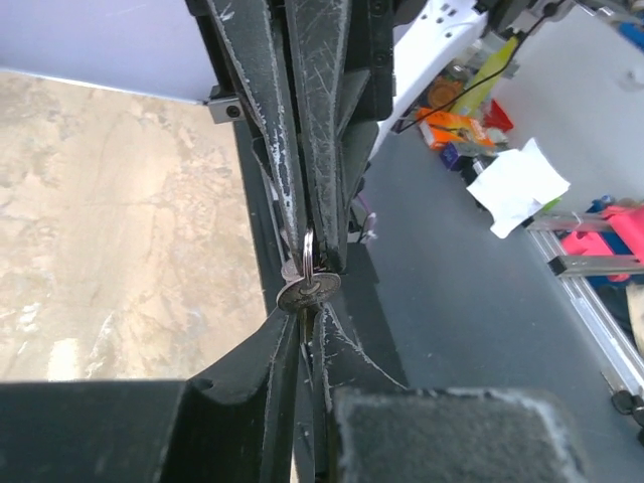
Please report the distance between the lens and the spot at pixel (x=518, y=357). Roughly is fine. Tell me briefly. About 55 cm from the camera.
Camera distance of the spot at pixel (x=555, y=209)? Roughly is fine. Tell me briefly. It's 84 cm away.
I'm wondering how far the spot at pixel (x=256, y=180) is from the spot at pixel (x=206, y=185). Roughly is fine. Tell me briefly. roughly 8 cm
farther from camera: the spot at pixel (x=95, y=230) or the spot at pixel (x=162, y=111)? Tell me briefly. That's the spot at pixel (x=162, y=111).
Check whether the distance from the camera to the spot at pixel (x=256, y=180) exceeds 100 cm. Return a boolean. false
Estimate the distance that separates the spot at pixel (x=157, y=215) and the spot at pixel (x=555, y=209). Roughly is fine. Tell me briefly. The distance is about 79 cm.
